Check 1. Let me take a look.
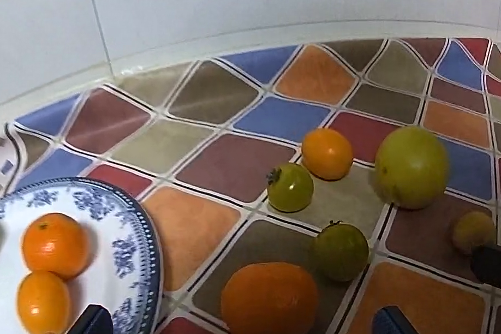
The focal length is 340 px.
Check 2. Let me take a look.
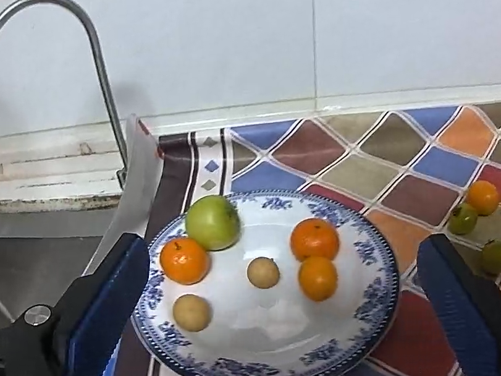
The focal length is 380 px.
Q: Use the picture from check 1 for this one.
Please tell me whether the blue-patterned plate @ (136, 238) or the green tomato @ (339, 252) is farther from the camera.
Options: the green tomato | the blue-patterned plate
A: the blue-patterned plate
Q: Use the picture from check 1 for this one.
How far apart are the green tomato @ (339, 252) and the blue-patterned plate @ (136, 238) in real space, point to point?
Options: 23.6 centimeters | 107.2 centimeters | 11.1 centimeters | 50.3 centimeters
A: 11.1 centimeters
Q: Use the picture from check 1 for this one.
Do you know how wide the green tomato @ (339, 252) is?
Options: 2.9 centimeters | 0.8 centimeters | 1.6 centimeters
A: 2.9 centimeters
